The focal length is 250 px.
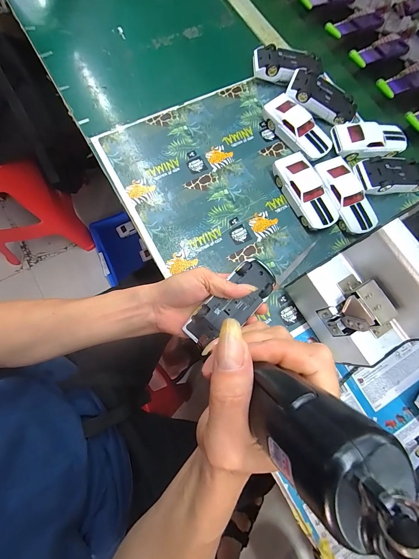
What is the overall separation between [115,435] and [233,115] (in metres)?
0.585

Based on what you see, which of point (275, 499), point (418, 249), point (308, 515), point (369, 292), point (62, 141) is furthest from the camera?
point (275, 499)

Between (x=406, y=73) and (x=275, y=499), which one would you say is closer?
(x=406, y=73)

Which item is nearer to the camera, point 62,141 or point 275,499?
point 62,141

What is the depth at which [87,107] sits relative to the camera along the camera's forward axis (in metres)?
0.438

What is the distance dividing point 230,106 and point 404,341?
0.453 meters

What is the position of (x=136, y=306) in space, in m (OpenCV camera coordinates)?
(-0.087, 0.033, 0.305)

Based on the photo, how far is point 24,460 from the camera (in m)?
0.289

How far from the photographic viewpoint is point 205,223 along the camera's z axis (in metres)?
0.394

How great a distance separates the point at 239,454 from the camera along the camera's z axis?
0.125m

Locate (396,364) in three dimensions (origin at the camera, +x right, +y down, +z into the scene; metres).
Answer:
(0.264, 0.120, 0.357)

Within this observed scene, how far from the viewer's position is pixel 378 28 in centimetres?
49.6

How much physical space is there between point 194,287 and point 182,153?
0.260 meters

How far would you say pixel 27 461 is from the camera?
0.292 metres

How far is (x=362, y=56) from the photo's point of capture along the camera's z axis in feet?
1.537

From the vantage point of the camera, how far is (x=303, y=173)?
0.384 meters

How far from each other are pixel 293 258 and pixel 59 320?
0.330m

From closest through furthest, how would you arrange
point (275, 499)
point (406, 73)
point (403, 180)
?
point (403, 180) < point (406, 73) < point (275, 499)

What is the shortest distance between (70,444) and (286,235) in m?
0.438

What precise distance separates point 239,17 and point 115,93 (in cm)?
31.3

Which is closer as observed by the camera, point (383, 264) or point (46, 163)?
point (383, 264)

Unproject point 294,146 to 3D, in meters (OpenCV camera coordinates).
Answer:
(0.142, -0.221, 0.420)

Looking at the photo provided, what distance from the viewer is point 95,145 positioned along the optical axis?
1.377ft
